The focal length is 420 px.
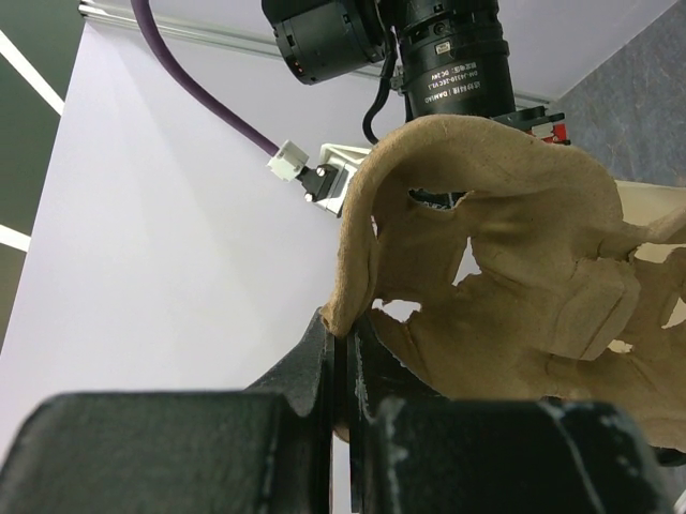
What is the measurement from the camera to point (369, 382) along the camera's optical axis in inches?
3.09

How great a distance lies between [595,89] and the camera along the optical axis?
73.1 centimetres

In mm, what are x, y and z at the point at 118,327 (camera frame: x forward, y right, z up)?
(710, -393, -116)

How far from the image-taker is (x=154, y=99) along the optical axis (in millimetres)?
781

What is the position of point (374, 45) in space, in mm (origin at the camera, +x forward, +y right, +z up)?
(242, 15, 124)

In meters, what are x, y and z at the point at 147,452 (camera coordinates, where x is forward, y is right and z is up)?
(0.031, -0.015, -0.014)

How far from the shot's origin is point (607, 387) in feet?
0.529

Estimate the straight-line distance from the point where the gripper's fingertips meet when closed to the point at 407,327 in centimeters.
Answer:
2.8

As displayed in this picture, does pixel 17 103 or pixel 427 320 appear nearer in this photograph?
pixel 427 320

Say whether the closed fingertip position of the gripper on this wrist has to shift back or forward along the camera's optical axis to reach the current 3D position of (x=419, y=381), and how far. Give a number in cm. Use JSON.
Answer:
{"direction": "back", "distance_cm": 6.6}

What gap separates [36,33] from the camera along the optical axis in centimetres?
178.2

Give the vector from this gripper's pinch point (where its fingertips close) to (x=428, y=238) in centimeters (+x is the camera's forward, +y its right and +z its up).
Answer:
(0.5, 3.0, 2.6)

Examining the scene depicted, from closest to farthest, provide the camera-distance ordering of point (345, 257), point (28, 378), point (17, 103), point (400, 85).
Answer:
point (345, 257), point (400, 85), point (28, 378), point (17, 103)

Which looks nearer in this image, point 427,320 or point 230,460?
point 230,460

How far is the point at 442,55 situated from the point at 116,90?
758mm

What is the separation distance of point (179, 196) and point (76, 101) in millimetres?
252

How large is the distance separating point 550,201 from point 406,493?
127 millimetres

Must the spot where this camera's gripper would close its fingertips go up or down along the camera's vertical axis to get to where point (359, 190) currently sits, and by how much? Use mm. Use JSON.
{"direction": "up", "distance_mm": 35}

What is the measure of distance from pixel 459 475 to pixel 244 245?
2.527 feet

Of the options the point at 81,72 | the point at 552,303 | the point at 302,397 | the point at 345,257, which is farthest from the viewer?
the point at 81,72

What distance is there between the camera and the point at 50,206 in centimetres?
71.7

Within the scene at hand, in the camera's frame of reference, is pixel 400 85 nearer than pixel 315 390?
No

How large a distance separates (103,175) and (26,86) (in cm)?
199.2

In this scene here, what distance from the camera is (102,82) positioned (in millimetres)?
765

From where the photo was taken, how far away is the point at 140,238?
0.739 m

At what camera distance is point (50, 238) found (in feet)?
2.327

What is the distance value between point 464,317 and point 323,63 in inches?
6.93
